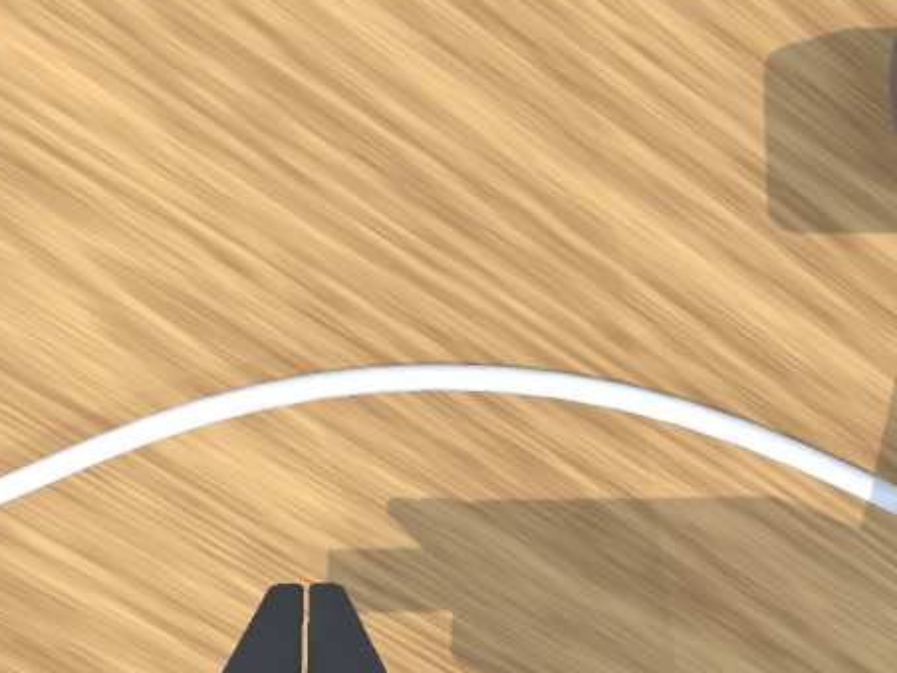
Prompt: Please check if the fingers are aligned to the spot at pixel <423, 439> within 0.5 inches. Reply YES or NO.
Response: NO

Prompt: From the fingertips, how far forward (along the gripper axis) is the spot at pixel <753, 400>?
Response: 1.7 inches

Prompt: Along the approach axis only, how far from the fingertips to the spot at pixel <878, 26>?
Response: 1.8 inches

Prompt: Relative to where the hand is now, is the spot at pixel <753, 400> left or right?
Response: right

Prompt: In the wrist view, how should the gripper be shifted to sit in line with the spot at pixel <878, 26>?
Response: right by 4.1 inches, up by 3.5 inches

